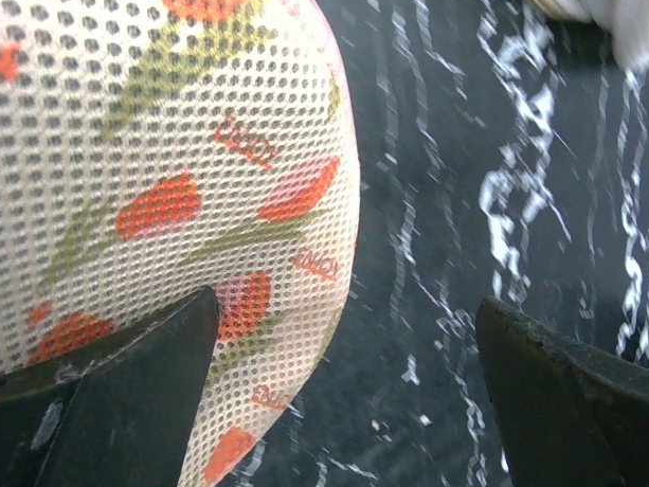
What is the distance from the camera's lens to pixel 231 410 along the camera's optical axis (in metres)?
0.152

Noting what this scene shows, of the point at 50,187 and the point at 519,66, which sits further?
the point at 519,66

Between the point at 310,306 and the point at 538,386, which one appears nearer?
the point at 538,386

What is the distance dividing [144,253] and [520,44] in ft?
0.641

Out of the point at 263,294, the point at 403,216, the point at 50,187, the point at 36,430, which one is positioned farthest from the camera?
the point at 403,216

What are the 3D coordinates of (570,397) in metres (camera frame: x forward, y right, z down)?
(0.081, 0.045, 0.028)

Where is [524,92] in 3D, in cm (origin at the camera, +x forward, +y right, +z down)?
(22.1, 10.0, -7.5)

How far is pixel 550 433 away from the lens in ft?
0.294

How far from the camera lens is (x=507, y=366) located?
0.377ft

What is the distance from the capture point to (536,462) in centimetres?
9.7

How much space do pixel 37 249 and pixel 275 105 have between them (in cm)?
5.9

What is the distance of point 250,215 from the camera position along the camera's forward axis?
12.6 centimetres

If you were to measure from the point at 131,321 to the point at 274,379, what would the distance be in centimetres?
5.7

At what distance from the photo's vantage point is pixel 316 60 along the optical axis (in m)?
0.110

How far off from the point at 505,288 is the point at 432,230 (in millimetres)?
71

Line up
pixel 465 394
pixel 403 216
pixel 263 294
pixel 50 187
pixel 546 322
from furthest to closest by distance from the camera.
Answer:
pixel 546 322 → pixel 465 394 → pixel 403 216 → pixel 263 294 → pixel 50 187

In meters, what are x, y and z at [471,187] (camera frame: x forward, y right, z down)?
(0.217, 0.071, -0.027)

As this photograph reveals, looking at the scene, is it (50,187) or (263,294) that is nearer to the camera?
(50,187)

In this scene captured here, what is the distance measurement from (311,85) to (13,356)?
90 millimetres

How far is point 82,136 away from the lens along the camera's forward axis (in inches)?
3.54

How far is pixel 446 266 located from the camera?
0.722 feet

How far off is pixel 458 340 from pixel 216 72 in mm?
191

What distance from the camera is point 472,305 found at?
23.8 cm
